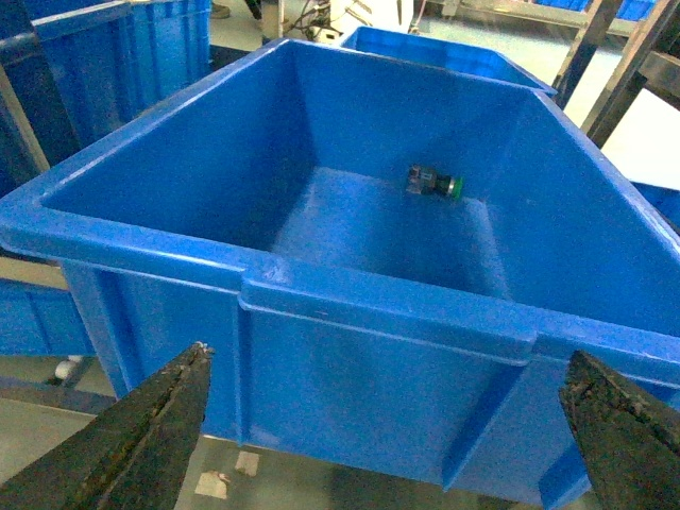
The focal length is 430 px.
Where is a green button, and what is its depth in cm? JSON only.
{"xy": [436, 184], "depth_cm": 60.8}
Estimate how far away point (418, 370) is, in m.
0.205
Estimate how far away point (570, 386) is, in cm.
9.9
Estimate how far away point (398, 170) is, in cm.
63.9
